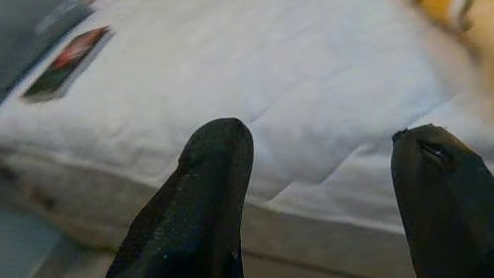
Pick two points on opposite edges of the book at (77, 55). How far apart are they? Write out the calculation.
True size ≈ 21.2 cm
Edge pixels: (37, 100), (103, 27)
Size in the image = sqrt((103 - 37)^2 + (100 - 27)^2) = 98 px
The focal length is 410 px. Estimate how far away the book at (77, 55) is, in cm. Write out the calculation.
Distance = focal length * true size / size in the image = 410 * 21.2 / 98 = 88.7 cm
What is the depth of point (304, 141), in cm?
47.1
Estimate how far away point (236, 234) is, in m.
0.083
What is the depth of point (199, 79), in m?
0.620
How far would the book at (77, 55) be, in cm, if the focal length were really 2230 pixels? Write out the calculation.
Distance = focal length * true size / size in the image = 2230 * 21.2 / 98 = 482.4 cm
